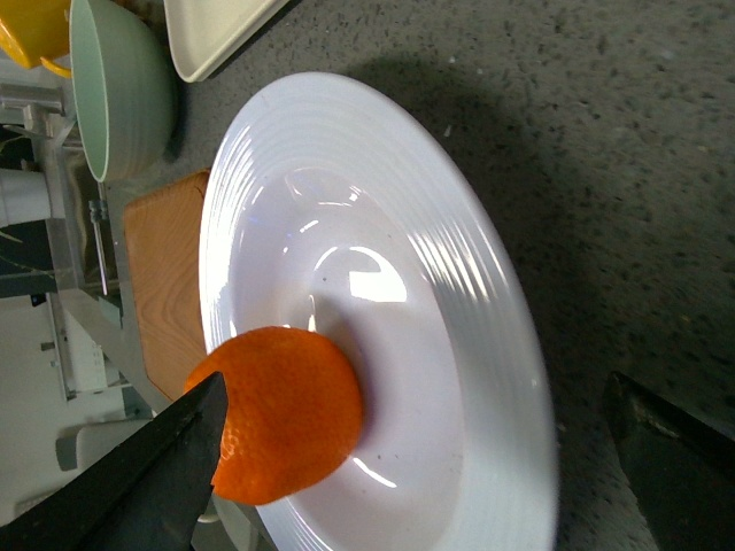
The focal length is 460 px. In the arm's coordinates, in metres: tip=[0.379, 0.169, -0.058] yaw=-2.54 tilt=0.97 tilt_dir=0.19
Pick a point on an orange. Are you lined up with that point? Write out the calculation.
Orange: at (294, 398)
Where the gripper would land if it went straight down: (468, 364)
Offset right in the image ≈ -0.075 m
Offset up in the image ≈ -0.036 m
Image right, in the arm's axes = (cos(yaw), sin(yaw)) = (cos(-2.54), sin(-2.54)) = (-0.824, -0.566)
Image up, in the arm's axes = (-sin(yaw), cos(yaw)) = (0.566, -0.824)
Move = offset right × image right + offset up × image up = -0.075 × (-0.824, -0.566) + (-0.036) × (0.566, -0.824) = (0.041, 0.072) m
New position = tip + move = (0.379, 0.169) + (0.041, 0.072) = (0.420, 0.241) m
Distance to move = √(0.041² + 0.072²) = 0.083 m
Lined up (within 0.02 m)? 0.083 ≥ 0.02, so no
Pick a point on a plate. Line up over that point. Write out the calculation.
Plate: at (346, 230)
Where the gripper would land if it went straight down: (468, 364)
Offset right in the image ≈ -0.088 m
Offset up in the image ≈ 0.026 m
Image right, in the arm's axes = (cos(yaw), sin(yaw)) = (cos(-2.54), sin(-2.54)) = (-0.824, -0.566)
Image up, in the arm's axes = (-sin(yaw), cos(yaw)) = (0.566, -0.824)
Move = offset right × image right + offset up × image up = -0.088 × (-0.824, -0.566) + 0.026 × (0.566, -0.824) = (0.087, 0.028) m
New position = tip + move = (0.379, 0.169) + (0.087, 0.028) = (0.466, 0.197) m
Distance to move = √(0.087² + 0.028²) = 0.091 m
Lined up before moving (within 0.02 m)? 0.091 ≥ 0.02, so no
